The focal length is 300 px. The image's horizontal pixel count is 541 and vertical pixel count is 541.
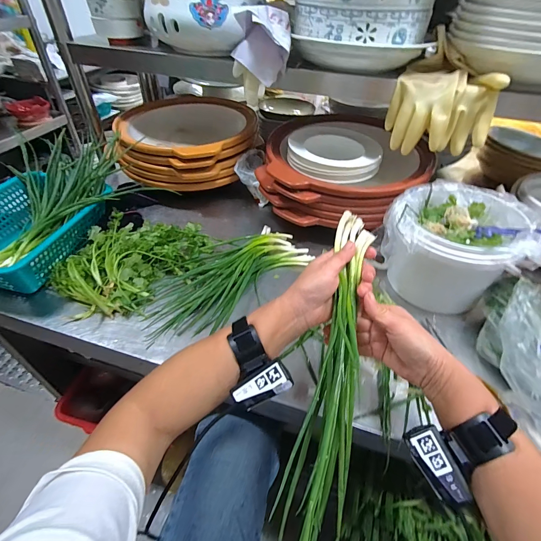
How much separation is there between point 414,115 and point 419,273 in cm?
29.2

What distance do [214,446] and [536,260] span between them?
0.546 meters

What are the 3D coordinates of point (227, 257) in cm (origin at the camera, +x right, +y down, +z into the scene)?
(-8.6, -2.7, 61.3)

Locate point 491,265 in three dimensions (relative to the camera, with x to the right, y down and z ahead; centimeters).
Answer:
(33.2, -0.8, 45.6)

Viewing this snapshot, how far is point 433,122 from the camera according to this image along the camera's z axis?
0.549 m

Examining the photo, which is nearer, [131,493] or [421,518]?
[131,493]

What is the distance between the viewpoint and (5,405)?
48.00 inches

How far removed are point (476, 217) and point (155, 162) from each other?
660mm

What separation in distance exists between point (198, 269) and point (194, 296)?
7.1cm

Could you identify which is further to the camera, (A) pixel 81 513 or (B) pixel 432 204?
(B) pixel 432 204

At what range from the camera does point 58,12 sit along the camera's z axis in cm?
66.4

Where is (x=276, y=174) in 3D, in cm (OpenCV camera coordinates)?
(1.3, -20.6, 65.4)

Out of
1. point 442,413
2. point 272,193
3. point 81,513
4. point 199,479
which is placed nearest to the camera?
point 81,513

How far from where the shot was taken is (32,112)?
1.579 metres

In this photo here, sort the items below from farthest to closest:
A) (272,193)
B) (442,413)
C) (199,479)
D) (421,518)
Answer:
(272,193)
(421,518)
(199,479)
(442,413)

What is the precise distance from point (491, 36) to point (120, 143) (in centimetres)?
77.3

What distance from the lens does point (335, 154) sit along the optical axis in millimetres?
686

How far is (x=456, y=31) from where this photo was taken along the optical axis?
576 mm

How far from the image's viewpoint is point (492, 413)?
30.3cm

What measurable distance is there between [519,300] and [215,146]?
25.01 inches

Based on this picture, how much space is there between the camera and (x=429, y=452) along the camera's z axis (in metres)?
0.306

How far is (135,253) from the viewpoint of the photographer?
0.561 m

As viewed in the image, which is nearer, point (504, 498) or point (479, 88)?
point (504, 498)
